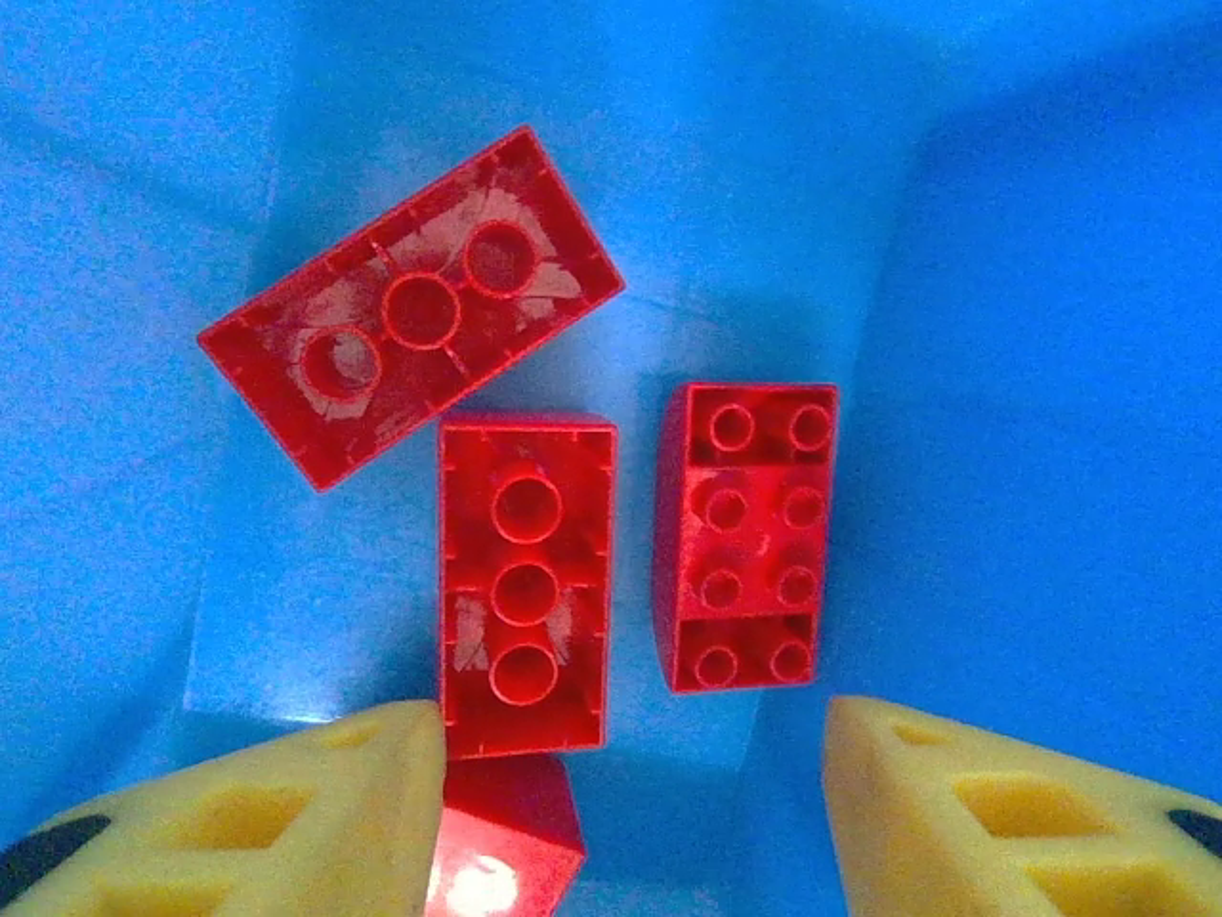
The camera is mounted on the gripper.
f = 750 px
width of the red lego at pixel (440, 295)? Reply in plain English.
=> The red lego at pixel (440, 295) is roughly 3.2cm across.
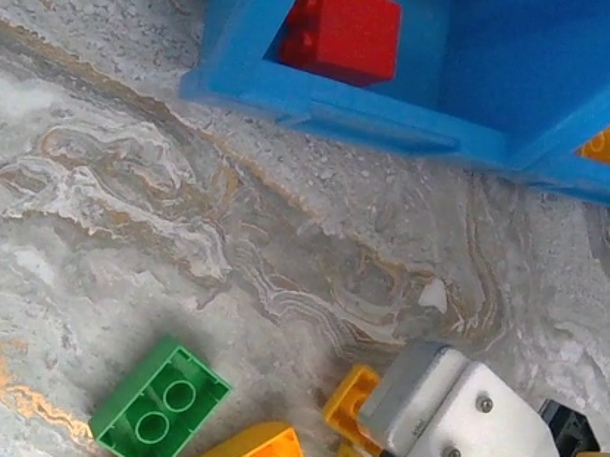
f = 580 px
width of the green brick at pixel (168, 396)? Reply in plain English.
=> The green brick at pixel (168, 396) is roughly 4.8cm across.
